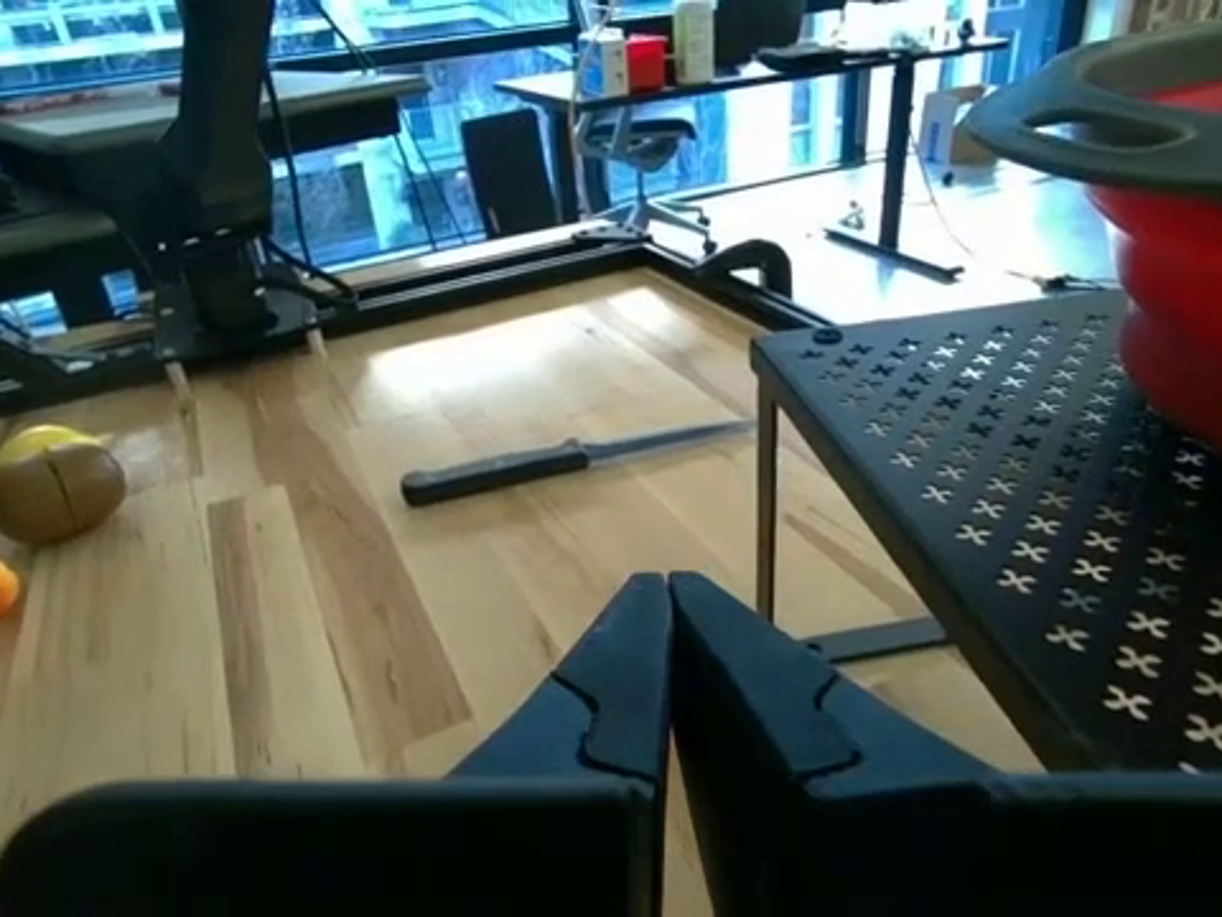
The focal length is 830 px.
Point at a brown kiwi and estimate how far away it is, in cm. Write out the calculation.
Location: (54, 492)
Edges: (40, 451), (69, 536)
Span in pixels = sqrt((69 - 40)^2 + (536 - 451)^2) = 90 px
True span: about 4.9 cm
Distance from the camera = focal length * true span / span in pixels = 830 * 4.9 / 90 = 45.2 cm
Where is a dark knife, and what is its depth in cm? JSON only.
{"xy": [523, 467], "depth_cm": 46.8}
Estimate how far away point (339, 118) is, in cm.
102.8
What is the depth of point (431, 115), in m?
3.512
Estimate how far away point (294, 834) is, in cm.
3.4
